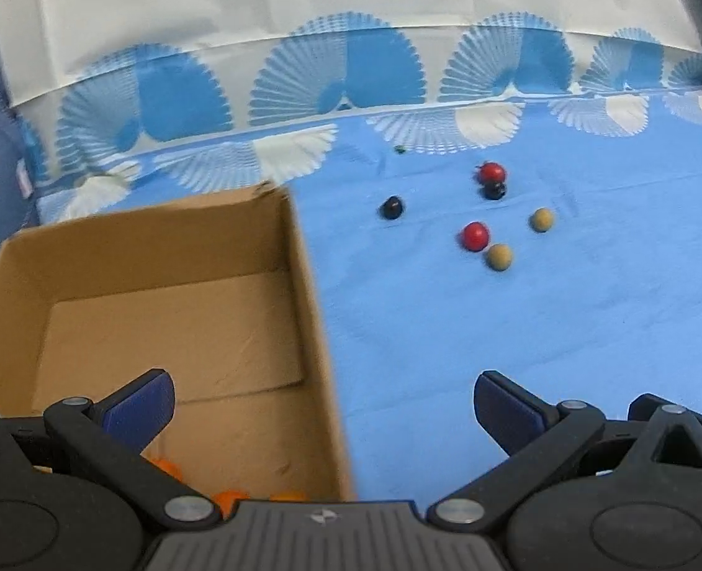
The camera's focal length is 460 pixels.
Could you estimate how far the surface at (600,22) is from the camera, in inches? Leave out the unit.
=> 25.9
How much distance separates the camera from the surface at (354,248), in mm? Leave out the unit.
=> 514
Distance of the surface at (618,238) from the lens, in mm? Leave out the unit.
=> 506
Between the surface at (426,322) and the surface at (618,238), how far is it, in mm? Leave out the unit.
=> 282
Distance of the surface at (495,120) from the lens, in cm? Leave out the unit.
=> 65.7
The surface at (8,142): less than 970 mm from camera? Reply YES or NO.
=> YES
